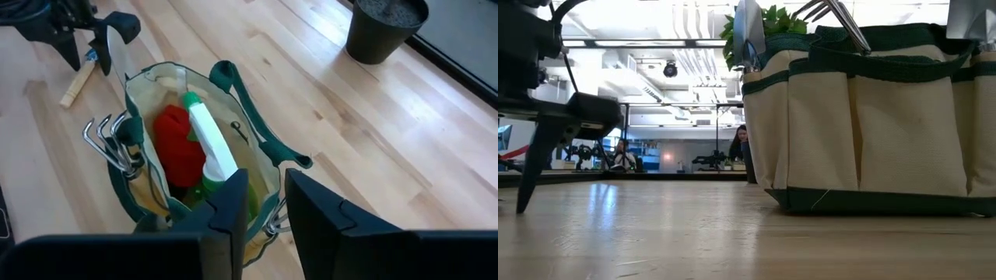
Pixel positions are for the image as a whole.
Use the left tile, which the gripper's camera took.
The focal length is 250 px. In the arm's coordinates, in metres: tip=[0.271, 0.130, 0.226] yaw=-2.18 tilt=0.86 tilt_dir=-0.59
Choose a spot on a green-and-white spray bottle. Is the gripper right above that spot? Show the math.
Green-and-white spray bottle: at (210, 151)
Where the gripper would land: (263, 223)
Gap right in the picture ≈ -0.044 m
Gap up in the picture ≈ 0.055 m
Picture right, in the arm's axes = (cos(yaw), sin(yaw)) = (cos(-2.18), sin(-2.18)) = (-0.572, -0.820)
Picture up, in the arm's axes = (-sin(yaw), cos(yaw)) = (0.820, -0.572)
Move = gap right × picture right + gap up × picture up = -0.044 × (-0.572, -0.820) + 0.055 × (0.820, -0.572) = (0.070, 0.005) m
New position = tip + move = (0.271, 0.130) + (0.070, 0.005) = (0.341, 0.135) m
Distance to move = √(0.070² + 0.005²) = 0.070 m
Lined up (within 0.02 m)? 0.070 ≥ 0.02, so no
